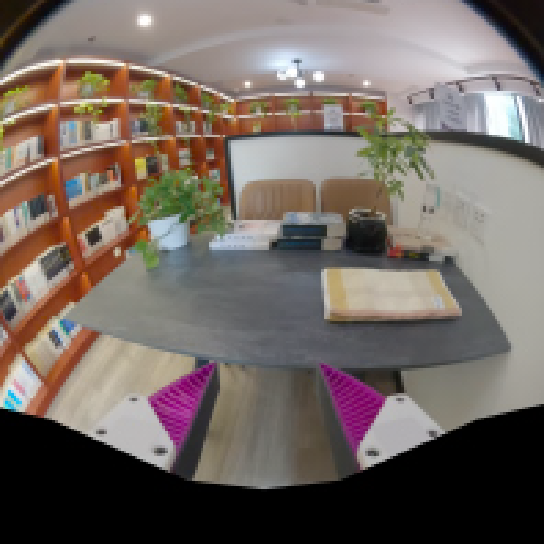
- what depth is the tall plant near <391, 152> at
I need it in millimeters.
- 624 millimeters.
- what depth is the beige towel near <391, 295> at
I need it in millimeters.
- 503 millimeters.
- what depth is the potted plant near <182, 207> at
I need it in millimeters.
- 784 millimeters.
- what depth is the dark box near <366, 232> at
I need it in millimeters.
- 689 millimeters.
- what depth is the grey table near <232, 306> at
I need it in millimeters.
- 540 millimeters.
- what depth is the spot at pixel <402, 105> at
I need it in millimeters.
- 3336 millimeters.
